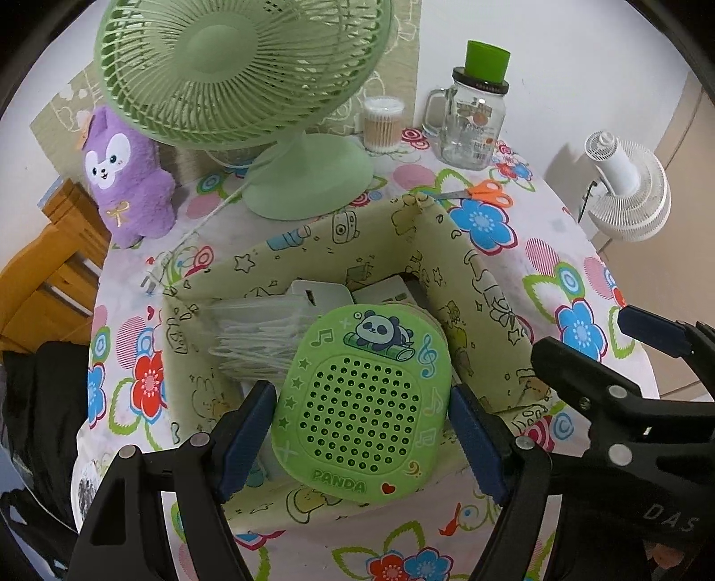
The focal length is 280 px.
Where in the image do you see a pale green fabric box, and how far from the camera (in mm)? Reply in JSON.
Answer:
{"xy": [313, 242], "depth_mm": 163}

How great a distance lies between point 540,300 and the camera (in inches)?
9.51

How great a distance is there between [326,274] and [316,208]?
0.449 ft

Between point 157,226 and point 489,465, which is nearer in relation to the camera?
point 489,465

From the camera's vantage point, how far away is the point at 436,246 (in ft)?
0.580

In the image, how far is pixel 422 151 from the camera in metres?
0.347

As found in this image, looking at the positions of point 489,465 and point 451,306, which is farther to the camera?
point 451,306

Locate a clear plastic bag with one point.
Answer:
[250, 331]

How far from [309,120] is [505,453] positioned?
0.807 feet

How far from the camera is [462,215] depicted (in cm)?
28.9

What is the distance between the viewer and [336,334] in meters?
0.124

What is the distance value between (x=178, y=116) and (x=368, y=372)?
20.9cm

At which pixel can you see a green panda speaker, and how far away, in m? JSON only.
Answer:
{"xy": [364, 402], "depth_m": 0.110}

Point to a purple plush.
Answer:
(125, 179)

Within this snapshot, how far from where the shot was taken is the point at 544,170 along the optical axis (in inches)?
21.56

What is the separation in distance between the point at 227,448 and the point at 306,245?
0.410ft

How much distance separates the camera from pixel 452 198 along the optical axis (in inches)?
11.89

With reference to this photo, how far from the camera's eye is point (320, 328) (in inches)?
4.93

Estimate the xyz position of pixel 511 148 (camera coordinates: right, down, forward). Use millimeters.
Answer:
(262, -284, 362)

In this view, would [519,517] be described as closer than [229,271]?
Yes

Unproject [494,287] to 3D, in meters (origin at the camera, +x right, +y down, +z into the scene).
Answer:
(0.075, -0.014, 0.139)
